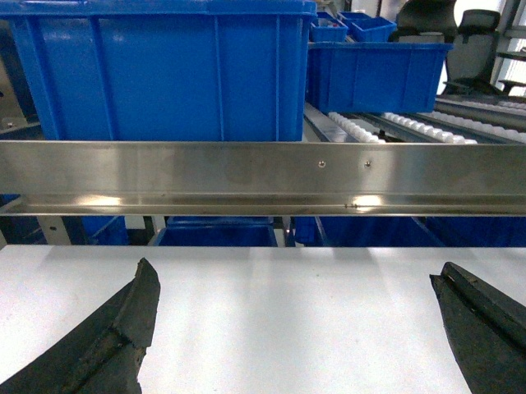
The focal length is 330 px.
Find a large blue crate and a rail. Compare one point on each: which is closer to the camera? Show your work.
Large blue crate: pixel (165, 69), depth ≈ 37.4 cm
Rail: pixel (263, 176), depth ≈ 41.7 cm
Comparison: 37.4 < 41.7
Closer: large blue crate
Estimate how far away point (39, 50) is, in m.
0.36
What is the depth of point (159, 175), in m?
0.41
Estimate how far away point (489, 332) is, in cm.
8.0
